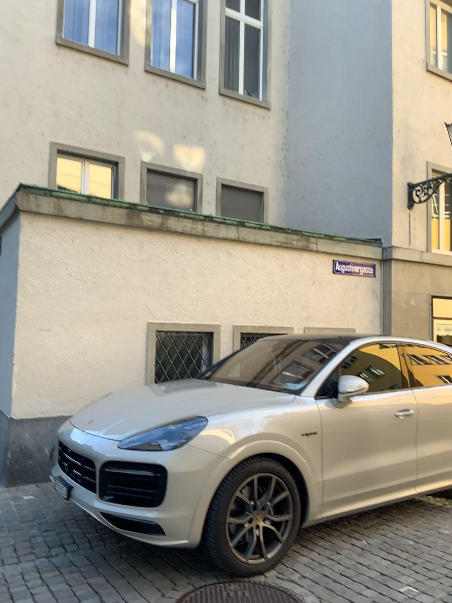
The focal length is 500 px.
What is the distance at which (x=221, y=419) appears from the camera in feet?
11.2

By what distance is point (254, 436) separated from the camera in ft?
11.0

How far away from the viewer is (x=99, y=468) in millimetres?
3258

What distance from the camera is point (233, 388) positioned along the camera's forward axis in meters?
3.98

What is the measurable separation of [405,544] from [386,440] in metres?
0.75

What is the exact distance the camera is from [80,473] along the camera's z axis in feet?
11.4

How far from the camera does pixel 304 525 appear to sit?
360cm

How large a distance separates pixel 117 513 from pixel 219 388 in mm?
1228

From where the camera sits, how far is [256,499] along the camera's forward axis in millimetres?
3383

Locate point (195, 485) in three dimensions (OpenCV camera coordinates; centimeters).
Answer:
(-18, 117, 308)

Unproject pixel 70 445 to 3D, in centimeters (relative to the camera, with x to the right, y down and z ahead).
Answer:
(-111, 108, 360)

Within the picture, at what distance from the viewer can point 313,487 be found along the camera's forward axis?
3633mm

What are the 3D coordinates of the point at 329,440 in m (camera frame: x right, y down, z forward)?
(0.78, 1.08, 3.73)

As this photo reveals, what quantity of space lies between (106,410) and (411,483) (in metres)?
2.59

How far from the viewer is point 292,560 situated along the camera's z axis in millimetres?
3486
